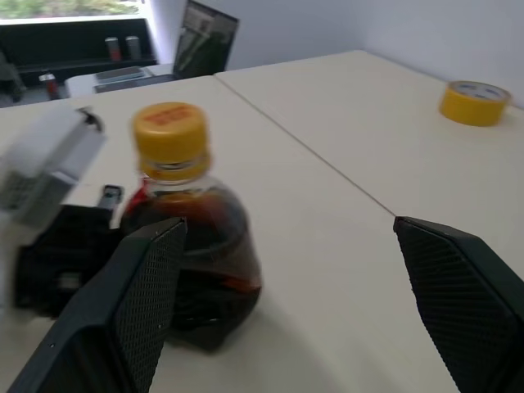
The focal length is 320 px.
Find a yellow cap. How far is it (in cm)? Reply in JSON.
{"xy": [169, 130], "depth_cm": 11.9}
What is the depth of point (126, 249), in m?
0.073
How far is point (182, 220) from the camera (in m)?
0.101
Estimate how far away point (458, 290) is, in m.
0.072
